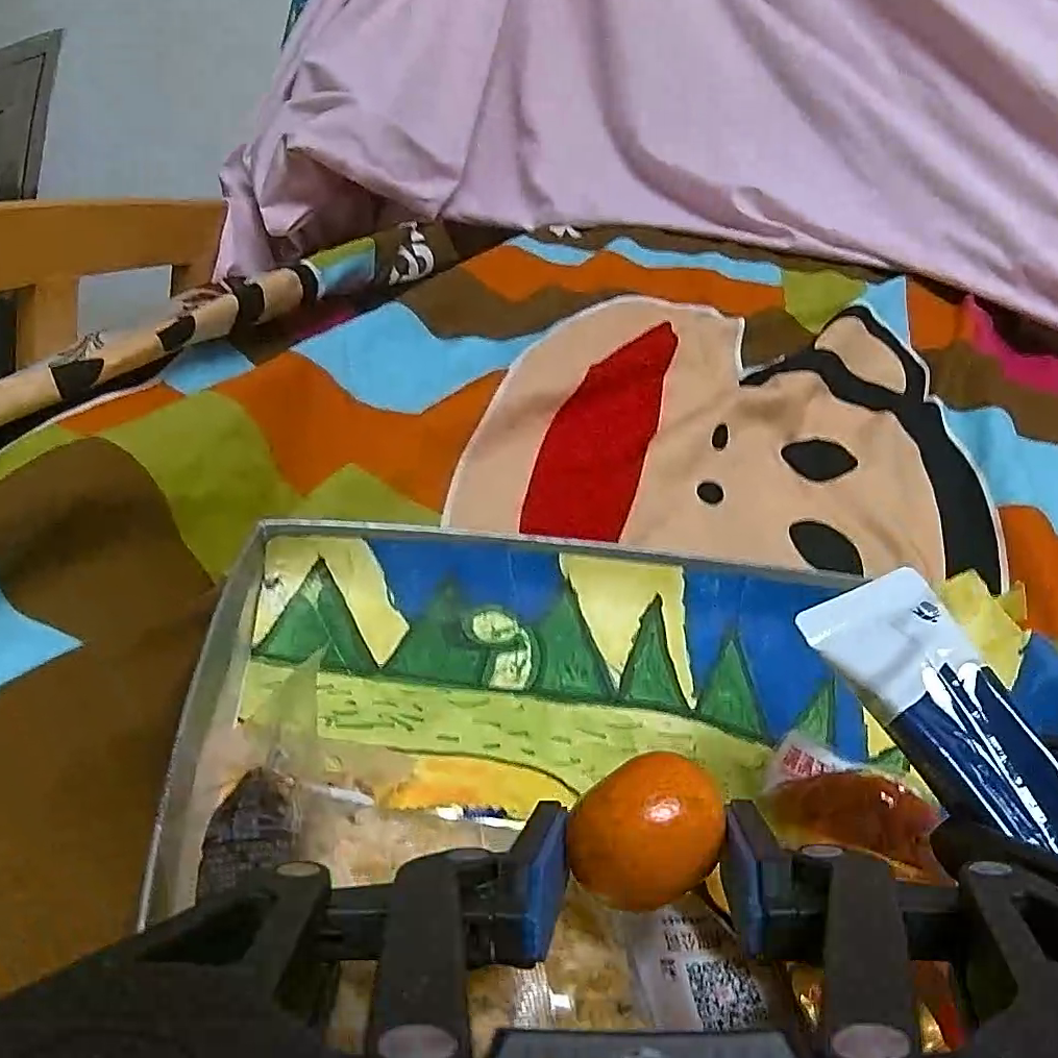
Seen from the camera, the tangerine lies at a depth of 5 inches.
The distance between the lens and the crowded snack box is 9 inches.
